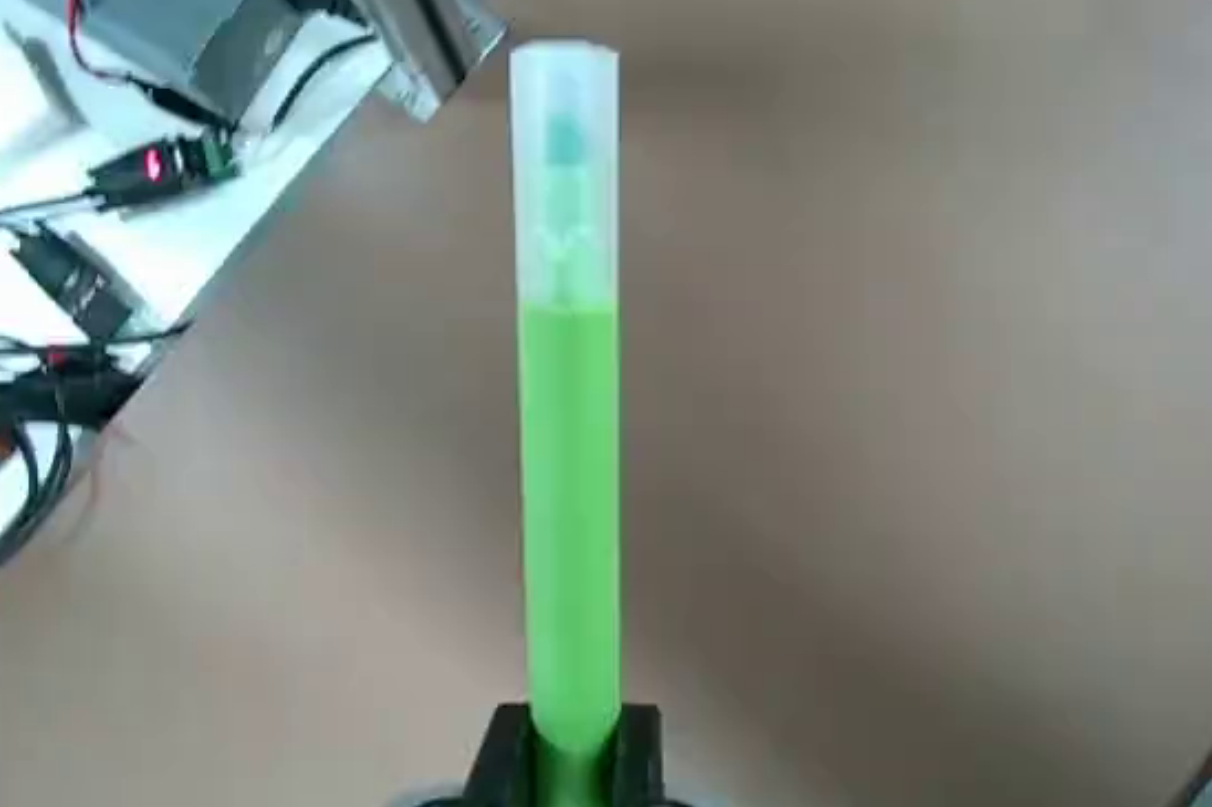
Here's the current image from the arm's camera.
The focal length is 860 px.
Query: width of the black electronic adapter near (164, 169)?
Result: Around 3.3 cm
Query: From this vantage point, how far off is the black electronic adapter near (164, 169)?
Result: Around 51.6 cm
